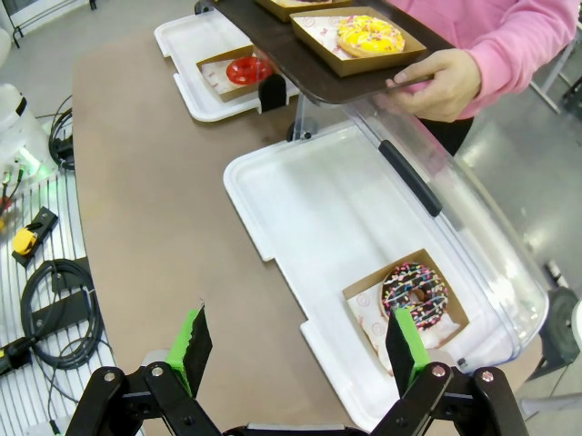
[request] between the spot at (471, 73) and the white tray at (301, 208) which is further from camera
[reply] the white tray at (301, 208)
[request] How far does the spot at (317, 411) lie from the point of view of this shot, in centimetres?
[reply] approx. 37.2 cm
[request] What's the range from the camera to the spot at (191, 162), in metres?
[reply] approx. 0.546 m
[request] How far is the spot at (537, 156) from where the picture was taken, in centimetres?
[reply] approx. 188.2 cm
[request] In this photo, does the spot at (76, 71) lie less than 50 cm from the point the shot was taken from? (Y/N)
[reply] N
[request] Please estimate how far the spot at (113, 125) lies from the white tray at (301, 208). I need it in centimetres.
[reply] approx. 43.0 cm
